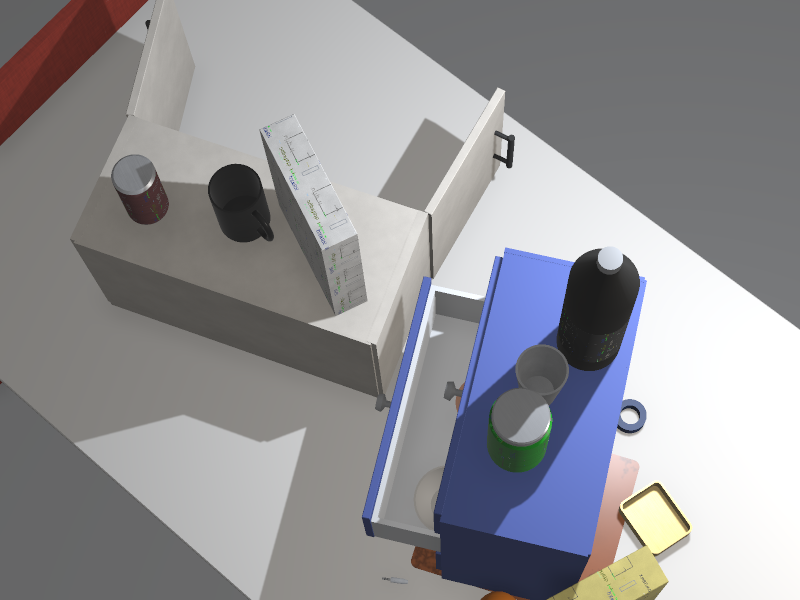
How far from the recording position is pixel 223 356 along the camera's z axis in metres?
2.587

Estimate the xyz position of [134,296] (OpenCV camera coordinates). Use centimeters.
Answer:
(-43.8, -0.6, 252.1)

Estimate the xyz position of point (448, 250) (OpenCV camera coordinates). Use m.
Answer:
(0.083, -0.085, 2.620)

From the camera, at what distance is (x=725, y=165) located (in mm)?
3485

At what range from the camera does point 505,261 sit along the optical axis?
2153 millimetres

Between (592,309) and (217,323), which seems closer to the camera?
(592,309)

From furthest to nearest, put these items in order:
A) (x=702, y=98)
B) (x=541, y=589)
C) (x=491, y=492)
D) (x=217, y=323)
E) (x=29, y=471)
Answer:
1. (x=702, y=98)
2. (x=29, y=471)
3. (x=217, y=323)
4. (x=541, y=589)
5. (x=491, y=492)

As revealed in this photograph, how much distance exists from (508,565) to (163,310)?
739mm

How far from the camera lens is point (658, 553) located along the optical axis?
2425 millimetres

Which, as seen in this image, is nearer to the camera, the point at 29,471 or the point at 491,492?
the point at 491,492

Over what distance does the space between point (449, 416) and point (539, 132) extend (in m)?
1.307

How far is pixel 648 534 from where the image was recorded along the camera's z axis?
8.059ft

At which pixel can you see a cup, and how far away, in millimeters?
(542,370), 2071 millimeters

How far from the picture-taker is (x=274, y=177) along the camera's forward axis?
222.7 cm

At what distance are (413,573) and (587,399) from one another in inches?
20.98

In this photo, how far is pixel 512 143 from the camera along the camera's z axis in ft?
8.210

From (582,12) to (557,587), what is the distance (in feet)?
5.798

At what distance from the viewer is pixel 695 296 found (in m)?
2.596
